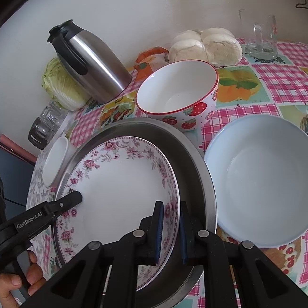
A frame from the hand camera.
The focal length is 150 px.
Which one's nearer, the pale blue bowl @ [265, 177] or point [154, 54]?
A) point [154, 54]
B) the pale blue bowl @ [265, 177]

B

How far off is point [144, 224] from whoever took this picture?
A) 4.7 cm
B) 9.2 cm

B

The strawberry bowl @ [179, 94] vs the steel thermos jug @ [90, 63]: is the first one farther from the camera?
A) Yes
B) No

B

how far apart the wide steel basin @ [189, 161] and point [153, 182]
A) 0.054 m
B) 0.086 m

A

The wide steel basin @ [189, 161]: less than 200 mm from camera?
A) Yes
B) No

A

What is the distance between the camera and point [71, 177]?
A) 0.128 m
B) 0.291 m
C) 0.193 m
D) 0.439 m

C

